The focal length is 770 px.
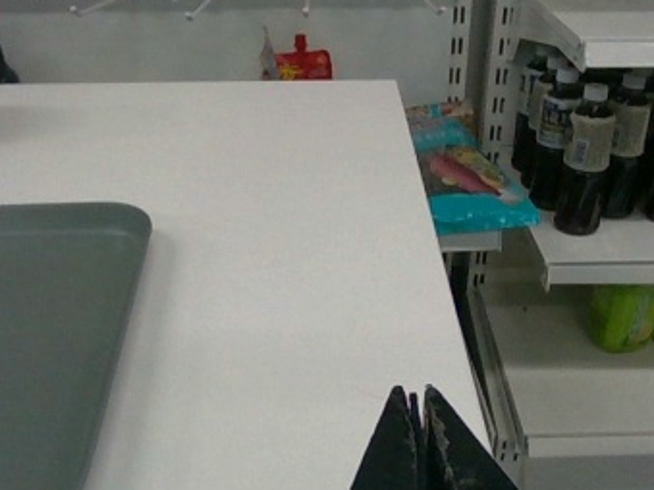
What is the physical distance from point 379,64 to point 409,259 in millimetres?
860

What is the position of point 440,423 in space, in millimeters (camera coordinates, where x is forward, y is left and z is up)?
(92, -13, -21)

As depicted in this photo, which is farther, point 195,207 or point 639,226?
point 639,226

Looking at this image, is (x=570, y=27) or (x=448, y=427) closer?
(x=448, y=427)

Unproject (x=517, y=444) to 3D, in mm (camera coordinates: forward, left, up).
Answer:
(1139, -280, -293)

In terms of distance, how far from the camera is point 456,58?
4.153ft

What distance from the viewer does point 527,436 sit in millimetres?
1129

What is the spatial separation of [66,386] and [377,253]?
19.4 cm

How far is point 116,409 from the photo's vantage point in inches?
13.79

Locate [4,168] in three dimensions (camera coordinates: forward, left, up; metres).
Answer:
(0.576, 0.238, 0.057)

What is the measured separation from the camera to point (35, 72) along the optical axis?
4.104 ft

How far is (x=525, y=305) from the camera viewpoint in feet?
4.613

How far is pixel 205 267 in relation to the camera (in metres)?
0.455

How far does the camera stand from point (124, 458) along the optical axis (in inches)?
12.80

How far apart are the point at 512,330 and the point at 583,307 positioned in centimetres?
15.5

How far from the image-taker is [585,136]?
103.3 cm

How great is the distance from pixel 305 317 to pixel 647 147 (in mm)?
862

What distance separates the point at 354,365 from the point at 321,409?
0.035 meters

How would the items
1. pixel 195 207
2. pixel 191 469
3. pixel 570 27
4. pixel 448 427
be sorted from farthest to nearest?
pixel 570 27, pixel 195 207, pixel 191 469, pixel 448 427

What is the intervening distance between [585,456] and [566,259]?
31.5cm

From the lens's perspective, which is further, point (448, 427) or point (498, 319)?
point (498, 319)

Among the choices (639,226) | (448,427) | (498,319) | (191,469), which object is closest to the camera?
(448,427)

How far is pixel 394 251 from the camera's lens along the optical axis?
1.539ft
